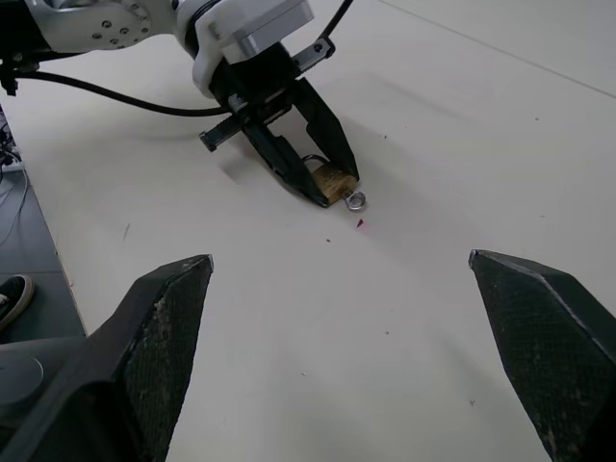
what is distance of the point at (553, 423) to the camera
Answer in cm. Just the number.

7

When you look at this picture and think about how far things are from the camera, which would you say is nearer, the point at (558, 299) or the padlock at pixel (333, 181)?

point at (558, 299)

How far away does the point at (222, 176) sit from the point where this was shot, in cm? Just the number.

27

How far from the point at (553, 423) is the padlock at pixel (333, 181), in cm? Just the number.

19

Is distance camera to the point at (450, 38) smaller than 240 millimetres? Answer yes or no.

No.

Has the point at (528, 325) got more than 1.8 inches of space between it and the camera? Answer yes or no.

Yes.

